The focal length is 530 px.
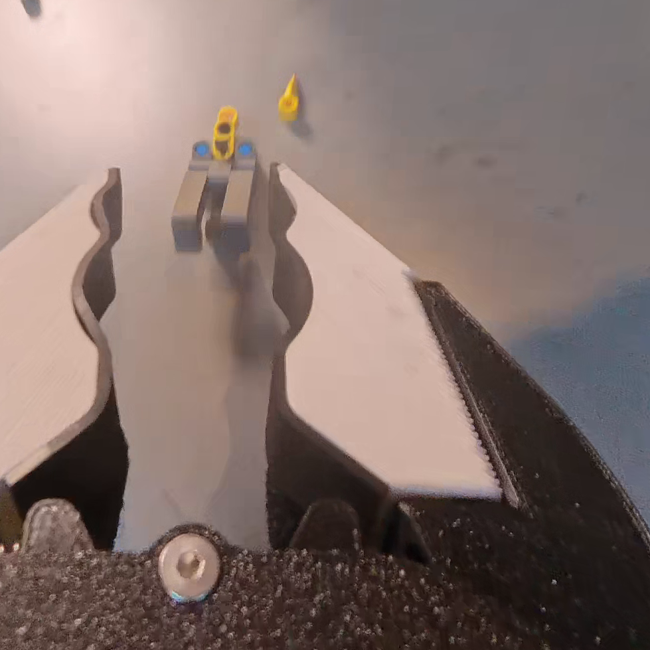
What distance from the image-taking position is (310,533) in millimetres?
64

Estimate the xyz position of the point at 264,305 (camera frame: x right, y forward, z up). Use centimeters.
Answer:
(-2.4, 18.6, 0.8)

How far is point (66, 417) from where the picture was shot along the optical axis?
0.223 ft

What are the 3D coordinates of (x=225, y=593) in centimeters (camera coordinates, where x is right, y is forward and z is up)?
(-1.1, 5.5, -2.5)

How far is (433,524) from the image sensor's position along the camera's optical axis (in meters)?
0.069

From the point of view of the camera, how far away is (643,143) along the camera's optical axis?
0.695 ft

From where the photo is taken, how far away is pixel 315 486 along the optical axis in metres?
0.079

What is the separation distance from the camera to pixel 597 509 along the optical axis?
0.245ft

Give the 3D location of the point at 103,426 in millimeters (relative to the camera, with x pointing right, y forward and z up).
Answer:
(-31, 70, -13)

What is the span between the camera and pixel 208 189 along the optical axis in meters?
0.172

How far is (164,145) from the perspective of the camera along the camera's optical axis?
0.200 metres

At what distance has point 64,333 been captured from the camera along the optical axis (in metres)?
0.078
